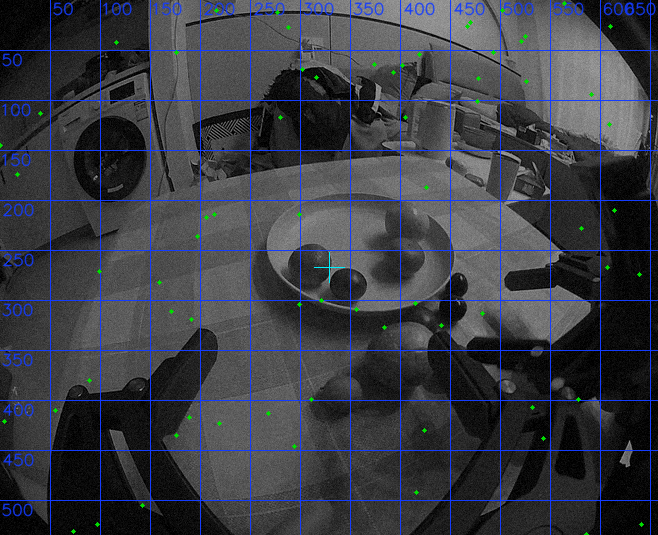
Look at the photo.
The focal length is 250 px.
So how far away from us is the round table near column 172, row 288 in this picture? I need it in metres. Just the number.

0.28

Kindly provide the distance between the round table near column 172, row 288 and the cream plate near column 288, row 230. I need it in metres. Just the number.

0.17

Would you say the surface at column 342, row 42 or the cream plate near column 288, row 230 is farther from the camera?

surface at column 342, row 42

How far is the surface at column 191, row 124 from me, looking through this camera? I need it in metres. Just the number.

1.47

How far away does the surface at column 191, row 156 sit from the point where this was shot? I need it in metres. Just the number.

1.41

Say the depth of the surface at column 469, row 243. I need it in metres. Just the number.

0.34

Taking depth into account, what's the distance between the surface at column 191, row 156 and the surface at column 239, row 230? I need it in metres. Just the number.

1.42

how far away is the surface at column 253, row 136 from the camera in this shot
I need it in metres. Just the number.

1.82

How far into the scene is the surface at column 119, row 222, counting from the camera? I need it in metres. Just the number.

1.34

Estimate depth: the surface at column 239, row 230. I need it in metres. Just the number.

0.37

